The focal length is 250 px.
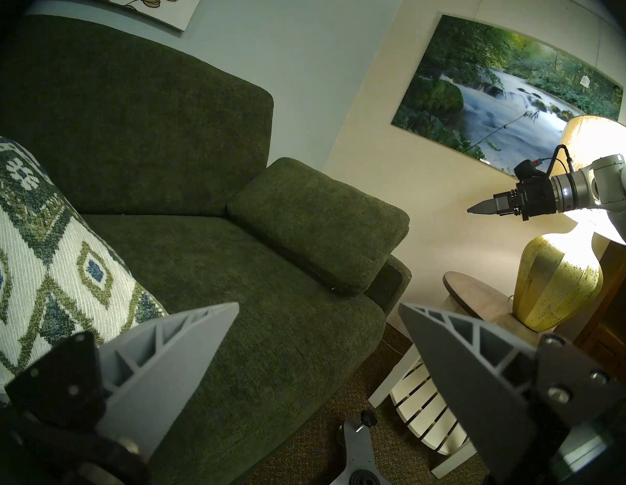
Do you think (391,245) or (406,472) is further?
(406,472)

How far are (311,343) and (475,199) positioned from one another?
1.332 meters

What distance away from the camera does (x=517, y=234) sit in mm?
1205

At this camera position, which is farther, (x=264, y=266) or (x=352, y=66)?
(x=352, y=66)

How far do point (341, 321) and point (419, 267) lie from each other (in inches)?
45.59

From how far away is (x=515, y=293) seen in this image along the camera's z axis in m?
0.828

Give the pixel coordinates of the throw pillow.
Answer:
(40,249)

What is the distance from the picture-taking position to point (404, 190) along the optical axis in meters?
1.545

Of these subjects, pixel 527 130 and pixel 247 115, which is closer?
pixel 247 115

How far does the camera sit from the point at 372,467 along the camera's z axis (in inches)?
26.23

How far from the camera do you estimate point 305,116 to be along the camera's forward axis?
1.437 m

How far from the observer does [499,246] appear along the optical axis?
49.78 inches

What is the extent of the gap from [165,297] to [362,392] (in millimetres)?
996

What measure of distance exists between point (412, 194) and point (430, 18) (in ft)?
3.810

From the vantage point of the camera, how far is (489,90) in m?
1.209

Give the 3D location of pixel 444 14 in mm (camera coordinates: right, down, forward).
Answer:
(826, -1440, 1265)

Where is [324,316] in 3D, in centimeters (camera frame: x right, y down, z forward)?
(2.4, 15.6, 52.2)

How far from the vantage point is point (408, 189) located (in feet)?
5.030
